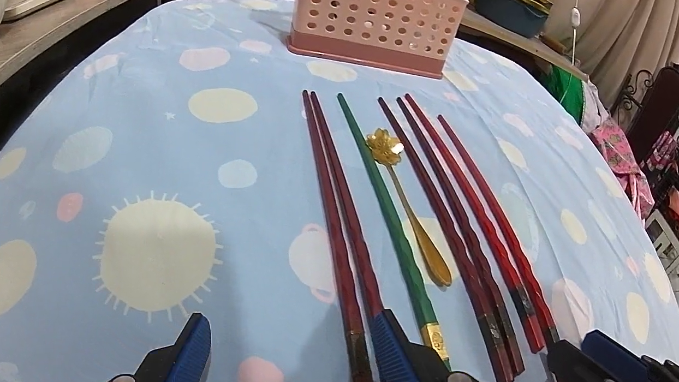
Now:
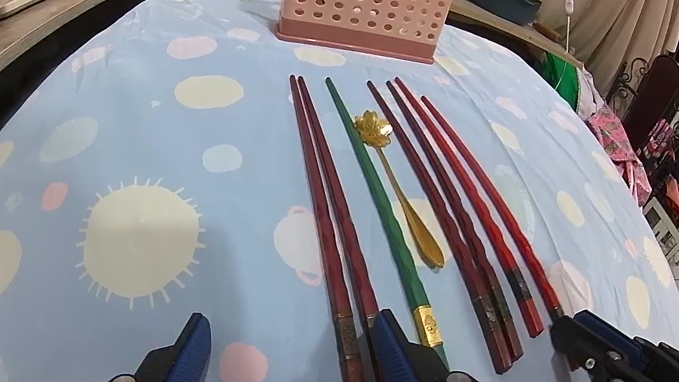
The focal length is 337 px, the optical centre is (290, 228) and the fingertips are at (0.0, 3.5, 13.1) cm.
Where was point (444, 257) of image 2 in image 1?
[451, 275]
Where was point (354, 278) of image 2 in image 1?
[366, 296]
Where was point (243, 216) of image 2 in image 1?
[258, 233]
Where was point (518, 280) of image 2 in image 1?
[522, 298]
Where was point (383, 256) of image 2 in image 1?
[394, 274]
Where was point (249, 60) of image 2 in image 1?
[263, 74]
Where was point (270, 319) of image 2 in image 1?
[285, 335]
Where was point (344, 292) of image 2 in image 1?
[356, 309]
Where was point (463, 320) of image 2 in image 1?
[468, 337]
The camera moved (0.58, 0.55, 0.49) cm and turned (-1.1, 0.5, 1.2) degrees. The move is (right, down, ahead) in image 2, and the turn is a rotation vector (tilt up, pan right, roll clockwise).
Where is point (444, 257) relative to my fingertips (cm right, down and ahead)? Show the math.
Match in image 1: (451, 275)
Lens distortion: too large to triangulate
Depth ≈ 16.2 cm
Right of the camera ≈ 8.0 cm
Down from the camera ≈ 1.5 cm
From the fingertips = (right, down, depth) - fingertips = (8.0, 1.5, 16.2) - (0.0, 3.5, 13.1) = (8.0, -2.0, 3.1) cm
Is that point where the fingertips would close? no
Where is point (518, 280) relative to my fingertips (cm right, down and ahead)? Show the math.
Match in image 1: (522, 298)
Lens distortion: too large to triangulate
Depth ≈ 15.4 cm
Right of the camera ≈ 12.7 cm
Down from the camera ≈ 2.9 cm
From the fingertips = (right, down, depth) - fingertips = (12.7, 2.9, 15.4) - (0.0, 3.5, 13.1) = (12.7, -0.6, 2.3) cm
Is that point where the fingertips would close? no
